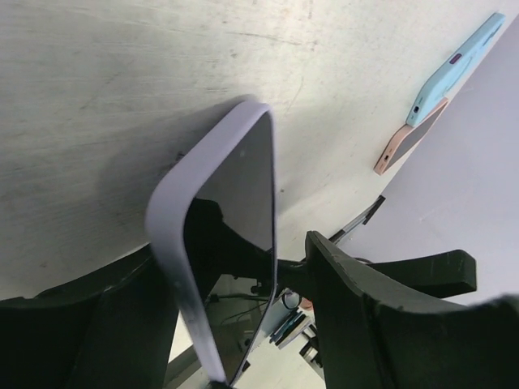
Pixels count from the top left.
Q: Left or right of the claw is the phone case @ (172, 235)?
A: left
Q: Depth to the phone case @ (172, 235), please.
A: 0.091 m
